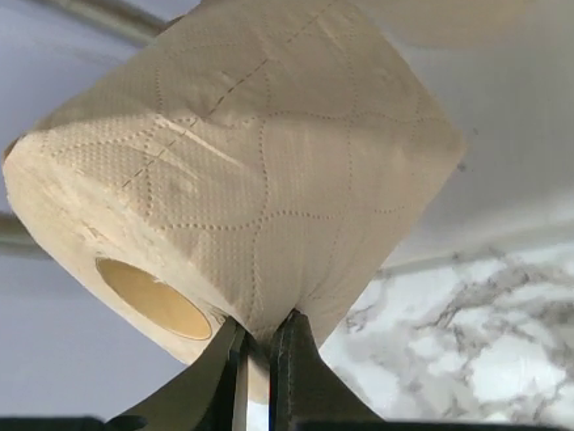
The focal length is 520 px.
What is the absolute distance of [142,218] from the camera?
115 mm

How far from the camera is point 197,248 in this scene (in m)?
0.12

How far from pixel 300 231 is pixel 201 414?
6.6cm

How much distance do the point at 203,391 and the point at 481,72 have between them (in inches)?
10.27

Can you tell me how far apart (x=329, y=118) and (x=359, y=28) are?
0.04m

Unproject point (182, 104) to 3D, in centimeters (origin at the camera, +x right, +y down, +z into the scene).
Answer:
(-2.5, -2.7, 12.8)

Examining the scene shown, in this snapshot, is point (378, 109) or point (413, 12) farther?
point (413, 12)

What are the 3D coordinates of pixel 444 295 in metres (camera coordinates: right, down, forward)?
(0.109, 0.056, 0.352)

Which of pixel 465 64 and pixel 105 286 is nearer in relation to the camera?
pixel 105 286

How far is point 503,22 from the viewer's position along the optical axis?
0.28 meters

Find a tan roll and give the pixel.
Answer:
(247,164)

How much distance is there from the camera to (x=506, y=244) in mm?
327

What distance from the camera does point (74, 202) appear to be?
5.12 inches

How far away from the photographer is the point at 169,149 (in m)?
0.12

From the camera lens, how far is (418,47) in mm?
321

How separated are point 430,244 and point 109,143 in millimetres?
216

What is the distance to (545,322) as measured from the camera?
11.88 inches

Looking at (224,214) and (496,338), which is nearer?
(224,214)
